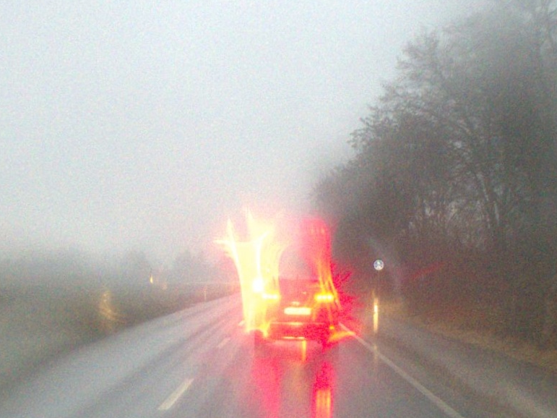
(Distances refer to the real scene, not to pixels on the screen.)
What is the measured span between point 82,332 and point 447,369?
14.5 meters

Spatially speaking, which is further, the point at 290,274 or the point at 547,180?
the point at 547,180

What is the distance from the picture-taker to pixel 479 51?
4794 centimetres

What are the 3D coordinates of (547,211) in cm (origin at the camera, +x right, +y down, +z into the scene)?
(1086, 10, 4689)

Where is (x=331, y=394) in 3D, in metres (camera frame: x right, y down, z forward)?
(1.04, 3.47, 22.82)

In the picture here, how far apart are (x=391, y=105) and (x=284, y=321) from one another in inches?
1537

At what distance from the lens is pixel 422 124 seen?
43235mm

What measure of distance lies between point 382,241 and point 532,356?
162 feet

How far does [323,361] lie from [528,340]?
1066cm

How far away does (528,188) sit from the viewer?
152 ft

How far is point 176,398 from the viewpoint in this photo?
1474 cm

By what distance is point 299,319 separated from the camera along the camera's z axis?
22884 mm

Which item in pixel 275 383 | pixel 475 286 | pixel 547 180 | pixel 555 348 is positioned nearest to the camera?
pixel 275 383

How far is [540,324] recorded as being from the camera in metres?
29.3

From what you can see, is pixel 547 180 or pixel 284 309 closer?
pixel 284 309

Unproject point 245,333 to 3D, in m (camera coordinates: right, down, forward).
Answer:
(-0.66, 2.32, 22.87)

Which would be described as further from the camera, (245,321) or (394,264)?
(394,264)

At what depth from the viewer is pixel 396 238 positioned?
7623 centimetres

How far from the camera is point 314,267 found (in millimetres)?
23137

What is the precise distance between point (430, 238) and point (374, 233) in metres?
34.2

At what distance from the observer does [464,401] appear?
52.2 feet

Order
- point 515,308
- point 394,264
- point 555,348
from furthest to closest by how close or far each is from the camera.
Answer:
point 394,264 → point 515,308 → point 555,348

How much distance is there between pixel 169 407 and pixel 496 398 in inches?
189
